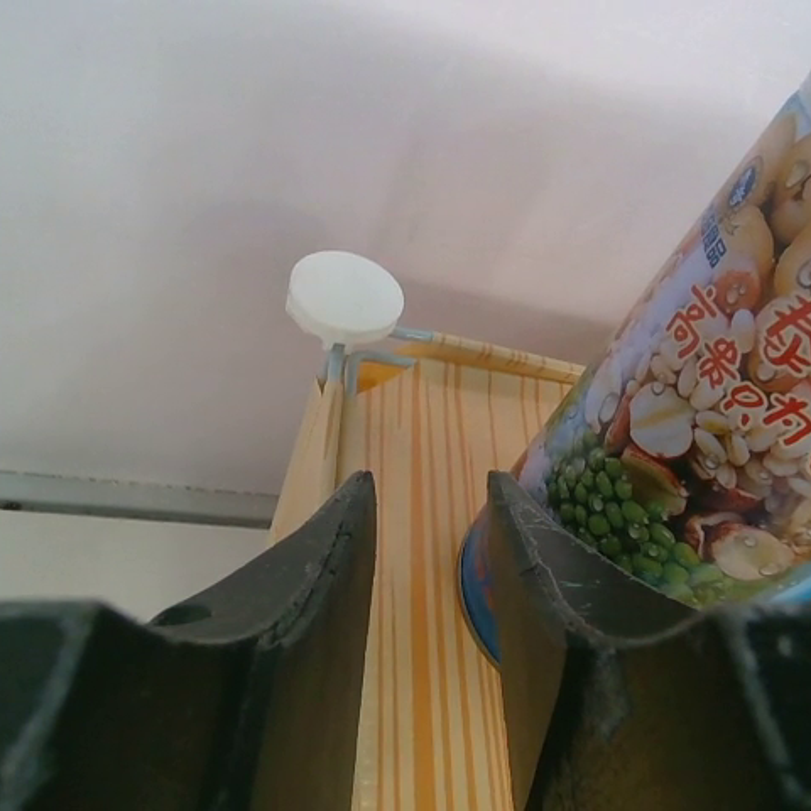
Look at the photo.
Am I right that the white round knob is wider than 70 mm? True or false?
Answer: False.
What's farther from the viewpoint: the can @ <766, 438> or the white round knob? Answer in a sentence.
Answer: The white round knob, it's more distant.
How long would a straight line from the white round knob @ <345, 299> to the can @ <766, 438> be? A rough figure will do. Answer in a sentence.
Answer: They're about 136 mm apart.
